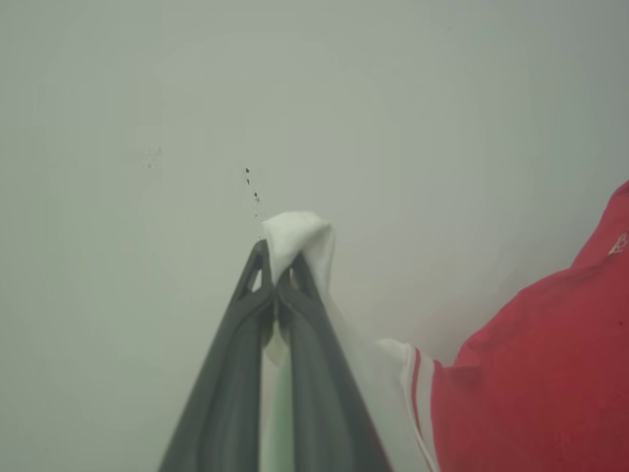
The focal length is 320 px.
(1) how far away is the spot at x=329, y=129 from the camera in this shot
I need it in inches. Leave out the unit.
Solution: 16.5
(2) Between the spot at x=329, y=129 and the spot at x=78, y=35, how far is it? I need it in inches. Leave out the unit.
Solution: 12.6
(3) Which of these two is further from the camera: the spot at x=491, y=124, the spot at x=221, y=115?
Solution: spot at x=491, y=124
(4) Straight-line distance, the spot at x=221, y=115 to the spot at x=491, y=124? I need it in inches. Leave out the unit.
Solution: 14.8
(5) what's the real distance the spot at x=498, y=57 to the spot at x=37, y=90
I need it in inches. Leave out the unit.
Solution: 23.6
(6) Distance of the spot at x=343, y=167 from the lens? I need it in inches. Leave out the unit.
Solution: 16.8
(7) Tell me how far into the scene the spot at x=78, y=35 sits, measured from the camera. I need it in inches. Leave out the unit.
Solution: 13.2
